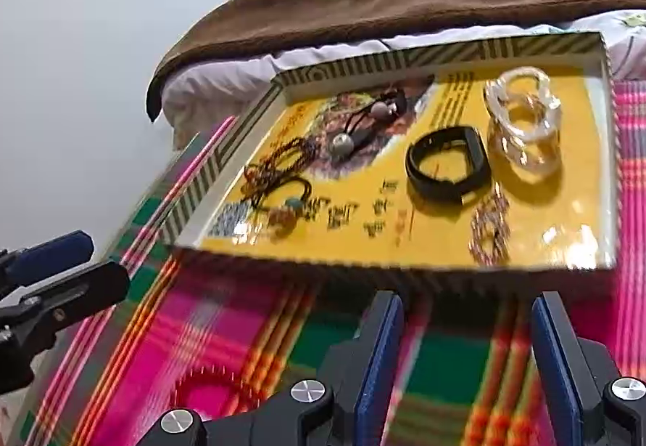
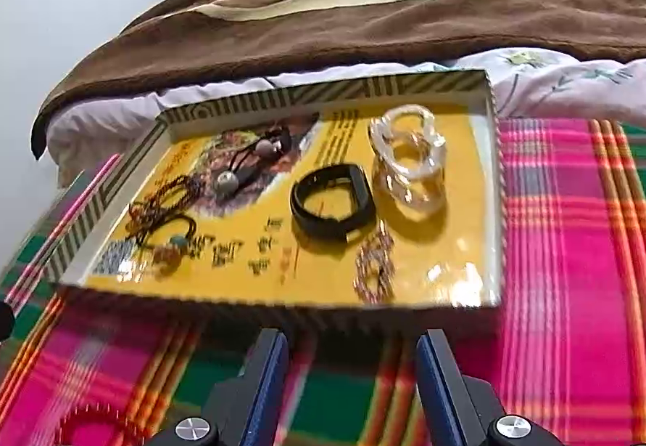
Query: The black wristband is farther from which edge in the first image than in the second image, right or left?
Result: left
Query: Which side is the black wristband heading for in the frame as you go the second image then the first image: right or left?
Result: right
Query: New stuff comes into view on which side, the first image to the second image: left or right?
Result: right
